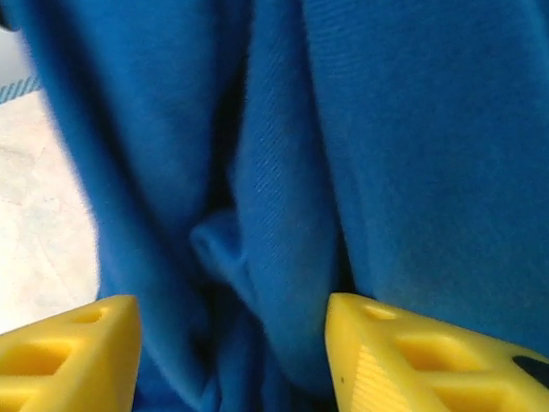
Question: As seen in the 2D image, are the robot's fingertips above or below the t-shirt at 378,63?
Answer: below

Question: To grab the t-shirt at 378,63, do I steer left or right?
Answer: right

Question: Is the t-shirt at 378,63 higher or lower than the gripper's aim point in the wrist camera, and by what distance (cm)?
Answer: up by 5.8

